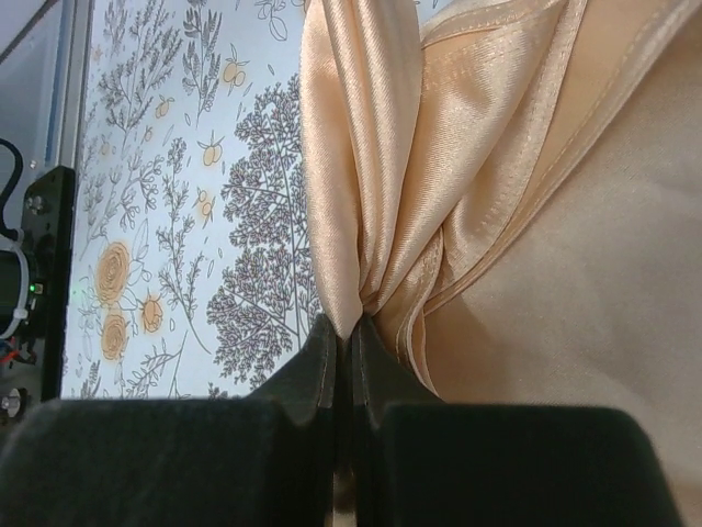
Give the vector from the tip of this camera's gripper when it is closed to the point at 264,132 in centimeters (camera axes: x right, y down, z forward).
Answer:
(-4.1, -8.5, 6.1)

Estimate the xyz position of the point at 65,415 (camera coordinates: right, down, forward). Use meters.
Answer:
(-0.022, 0.012, 0.033)

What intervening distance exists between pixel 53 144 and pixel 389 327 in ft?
1.20

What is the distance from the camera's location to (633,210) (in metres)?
0.12

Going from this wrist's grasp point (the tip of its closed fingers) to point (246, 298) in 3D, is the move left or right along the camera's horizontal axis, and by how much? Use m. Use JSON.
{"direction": "left", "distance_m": 0.047}

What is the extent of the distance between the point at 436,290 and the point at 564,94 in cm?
7.1

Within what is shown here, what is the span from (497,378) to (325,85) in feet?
0.34

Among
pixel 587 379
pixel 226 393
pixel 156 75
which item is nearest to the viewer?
pixel 587 379

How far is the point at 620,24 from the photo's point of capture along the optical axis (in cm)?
12.4

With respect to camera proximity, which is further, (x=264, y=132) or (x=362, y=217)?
(x=264, y=132)

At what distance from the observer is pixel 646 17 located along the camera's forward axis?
0.12 metres

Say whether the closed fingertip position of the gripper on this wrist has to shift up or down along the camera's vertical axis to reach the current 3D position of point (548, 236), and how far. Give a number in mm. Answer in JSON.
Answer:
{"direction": "up", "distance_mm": 29}

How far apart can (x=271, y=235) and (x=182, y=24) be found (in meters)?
0.18

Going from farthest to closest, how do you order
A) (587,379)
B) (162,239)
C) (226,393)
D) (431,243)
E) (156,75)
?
(156,75) → (162,239) → (226,393) → (431,243) → (587,379)

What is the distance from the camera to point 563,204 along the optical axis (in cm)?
12.7

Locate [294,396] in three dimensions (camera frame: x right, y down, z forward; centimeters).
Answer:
(-1.0, 2.3, 7.8)

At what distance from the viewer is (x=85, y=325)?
0.28 metres

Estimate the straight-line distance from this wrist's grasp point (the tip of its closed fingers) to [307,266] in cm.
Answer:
4.0

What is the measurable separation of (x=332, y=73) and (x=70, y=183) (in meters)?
0.29

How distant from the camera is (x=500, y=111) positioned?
5.08 inches

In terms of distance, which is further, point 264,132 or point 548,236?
point 264,132

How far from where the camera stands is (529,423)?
0.108 feet

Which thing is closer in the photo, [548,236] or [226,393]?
[548,236]

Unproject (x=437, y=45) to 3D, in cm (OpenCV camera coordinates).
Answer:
(2.9, -7.5, 14.4)

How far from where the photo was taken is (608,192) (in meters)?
0.12

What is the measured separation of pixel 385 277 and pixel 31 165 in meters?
0.38

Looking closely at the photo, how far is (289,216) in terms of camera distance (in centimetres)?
19.1
